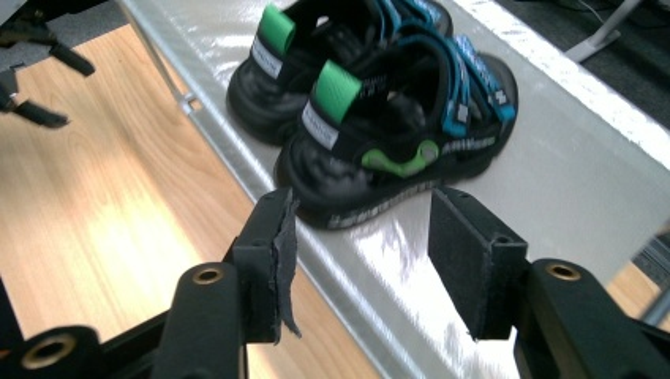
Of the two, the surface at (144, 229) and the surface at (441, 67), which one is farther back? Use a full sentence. Between the surface at (144, 229) and the surface at (441, 67), the more distant from the lens is the surface at (144, 229).
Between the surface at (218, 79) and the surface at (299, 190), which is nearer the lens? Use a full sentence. Looking at the surface at (299, 190) and the surface at (218, 79), what sits nearer the lens is the surface at (299, 190).
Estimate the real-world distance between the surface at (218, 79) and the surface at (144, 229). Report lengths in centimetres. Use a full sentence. The real-world distance between the surface at (218, 79) and the surface at (144, 229) is approximately 24.1 cm.
